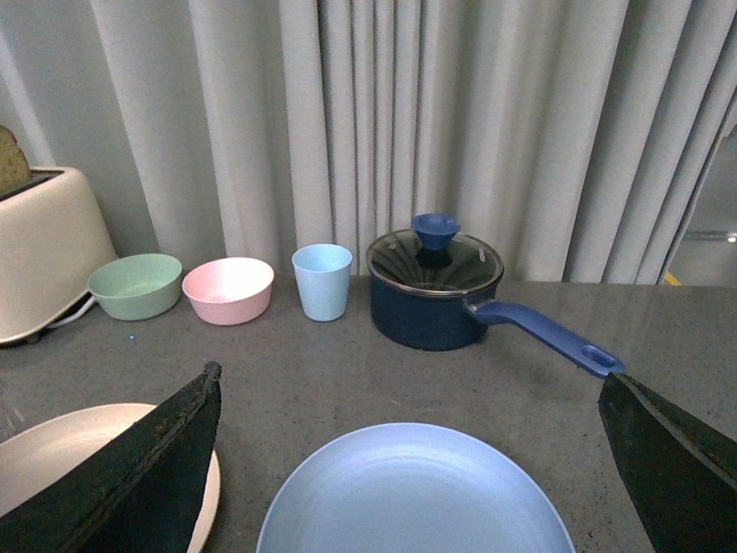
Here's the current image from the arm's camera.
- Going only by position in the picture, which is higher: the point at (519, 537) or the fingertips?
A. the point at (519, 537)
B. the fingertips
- B
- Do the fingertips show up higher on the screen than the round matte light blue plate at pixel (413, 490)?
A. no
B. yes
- B
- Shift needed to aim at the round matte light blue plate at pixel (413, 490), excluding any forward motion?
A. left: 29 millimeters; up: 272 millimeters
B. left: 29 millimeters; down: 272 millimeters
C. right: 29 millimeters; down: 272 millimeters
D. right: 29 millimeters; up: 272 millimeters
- C
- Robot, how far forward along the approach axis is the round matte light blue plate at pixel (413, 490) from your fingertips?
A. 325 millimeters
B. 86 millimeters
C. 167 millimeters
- C
